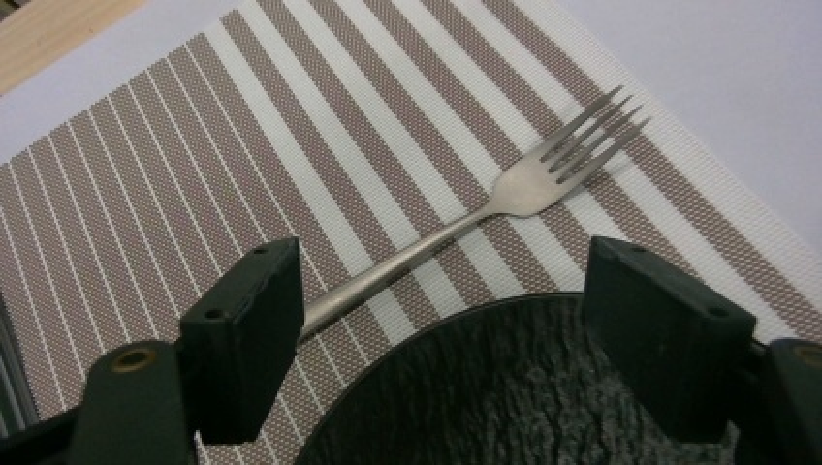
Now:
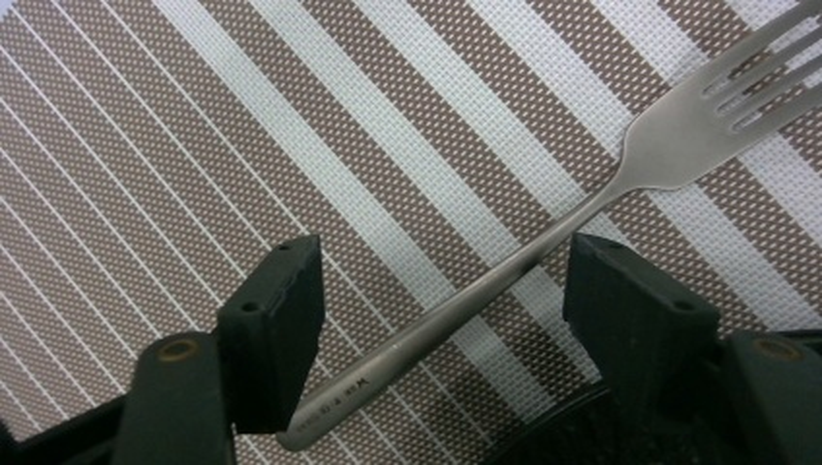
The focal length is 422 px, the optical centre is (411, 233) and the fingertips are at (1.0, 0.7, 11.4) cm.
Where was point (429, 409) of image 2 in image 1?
[350, 370]
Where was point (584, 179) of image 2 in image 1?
[469, 205]
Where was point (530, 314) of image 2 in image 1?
[423, 291]
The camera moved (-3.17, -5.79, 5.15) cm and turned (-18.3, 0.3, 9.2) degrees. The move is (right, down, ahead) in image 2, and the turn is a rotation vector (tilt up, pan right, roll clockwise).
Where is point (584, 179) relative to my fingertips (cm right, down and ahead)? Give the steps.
Match in image 1: (469, 205)
Lens distortion: small
With the camera's turn undone = (469, 205) rotated by (18.3, -0.3, -9.2) degrees = (454, 52)
Disparity in x = 454 − 584 = -130 px
Pixels from centre = 454 − 411 = 43 px
Depth = (focal length × move right − pixels from centre × move ahead) / disparity = (422 × (-3.17) − 43 × 5.15) / (-130) = (-1337.74 − 221.45) / (-130) = -1559.19 / (-130) = 12.0 cm
Right of the camera = (x − centre x) × depth / focal length = (584 − 411) × 12.0 / 422 = 4.9 cm
Down from the camera = (y − centre y) × depth / focal length = (179 − 233) × 12.0 / 422 = -1.5 cm
Offset = (right, down, depth) − fingertips = (4.9, -1.5, 12.0) − (1.0, 0.7, 11.4) = (3.9, -2.2, 0.6) cm
Between the fingers? no
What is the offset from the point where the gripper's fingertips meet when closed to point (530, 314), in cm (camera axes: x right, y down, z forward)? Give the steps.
Match in image 1: (423, 291)
Lens distortion: small
With the camera's turn undone = (423, 291) rotated by (18.3, -0.3, -9.2) degrees = (419, 153)
Disparity in y = 153 − 314 = -161 px
Pixels from centre = 153 − 233 = -80 px
Depth = (focal length × move down − pixels from centre × move ahead) / disparity = (422 × (-5.79) − (-80) × 5.15) / (-161) = (-2443.38 − (-412)) / (-161) = -2031.38 / (-161) = 12.6 cm
Right of the camera = (x − centre x) × depth / focal length = (530 − 411) × 12.6 / 422 = 3.6 cm
Down from the camera = (y − centre y) × depth / focal length = (314 − 233) × 12.6 / 422 = 2.4 cm
Offset = (right, down, depth) − fingertips = (3.6, 2.4, 12.6) − (1.0, 0.7, 11.4) = (2.6, 1.7, 1.2) cm
Between the fingers? no
